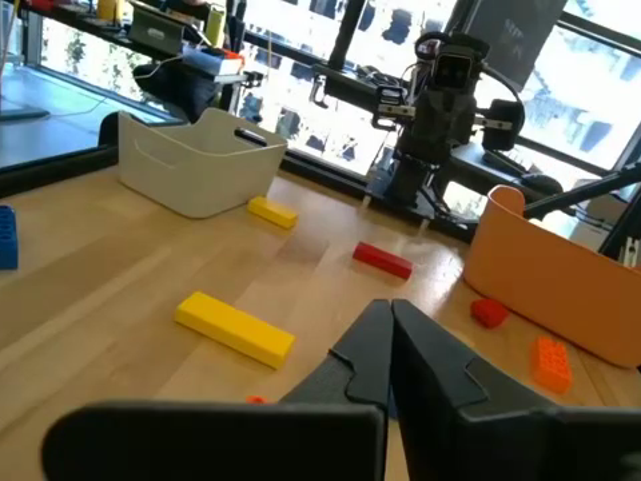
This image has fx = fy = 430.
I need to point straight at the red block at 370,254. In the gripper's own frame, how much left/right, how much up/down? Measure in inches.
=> 1 inch right, 6 inches down
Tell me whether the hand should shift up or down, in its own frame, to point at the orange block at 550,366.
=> down
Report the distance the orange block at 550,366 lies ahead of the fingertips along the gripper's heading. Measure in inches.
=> roughly 11 inches
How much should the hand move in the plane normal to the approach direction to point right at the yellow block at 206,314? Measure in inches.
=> 5 inches left, 4 inches down
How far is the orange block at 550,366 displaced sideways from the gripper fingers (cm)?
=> 20 centimetres right
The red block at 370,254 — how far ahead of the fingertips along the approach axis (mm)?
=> roughly 418 millimetres
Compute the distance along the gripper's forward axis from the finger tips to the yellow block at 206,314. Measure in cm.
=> roughly 20 centimetres
